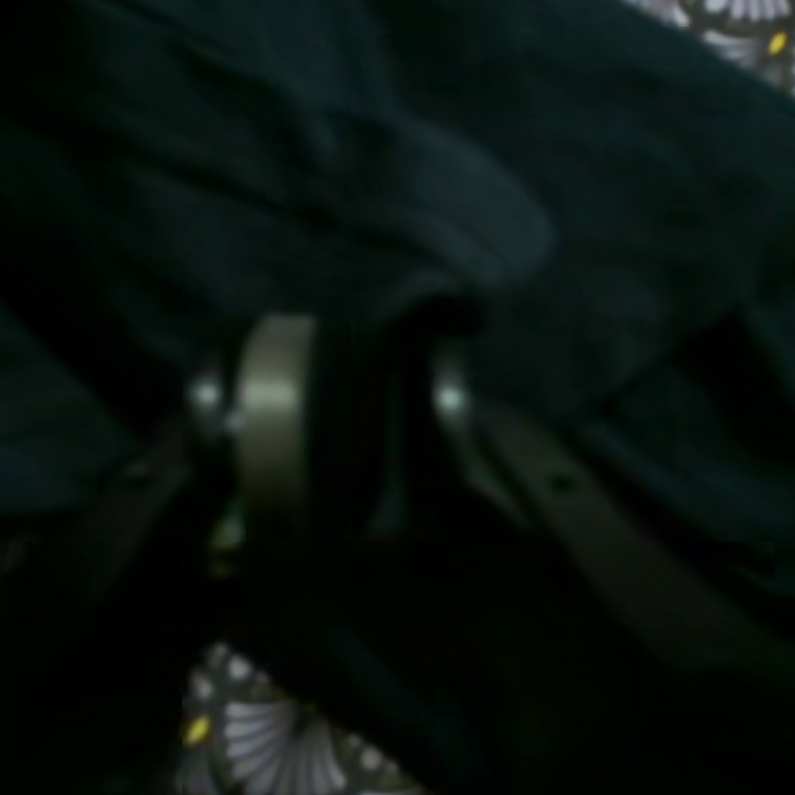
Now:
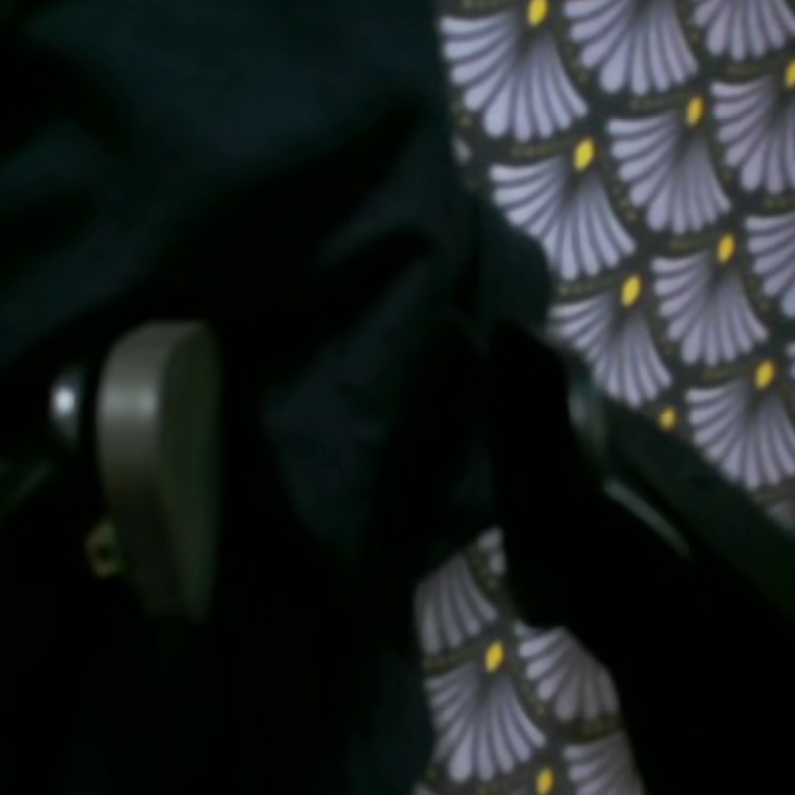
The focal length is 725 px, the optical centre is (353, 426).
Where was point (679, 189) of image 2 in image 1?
out of view
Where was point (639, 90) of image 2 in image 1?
out of view
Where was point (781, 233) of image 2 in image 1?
out of view
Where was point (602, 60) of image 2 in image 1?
out of view
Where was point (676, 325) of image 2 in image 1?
out of view
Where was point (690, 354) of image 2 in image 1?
out of view
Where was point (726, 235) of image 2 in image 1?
out of view
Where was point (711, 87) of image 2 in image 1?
out of view
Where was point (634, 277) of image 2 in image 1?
out of view
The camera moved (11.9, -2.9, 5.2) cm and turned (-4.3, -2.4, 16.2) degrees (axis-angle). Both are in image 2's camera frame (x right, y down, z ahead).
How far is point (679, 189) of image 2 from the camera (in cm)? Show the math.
In image 1: out of view, so can't triangulate
Estimated depth ≈ 15.0 cm
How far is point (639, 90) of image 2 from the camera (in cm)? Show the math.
In image 1: out of view, so can't triangulate
Estimated depth ≈ 14.7 cm
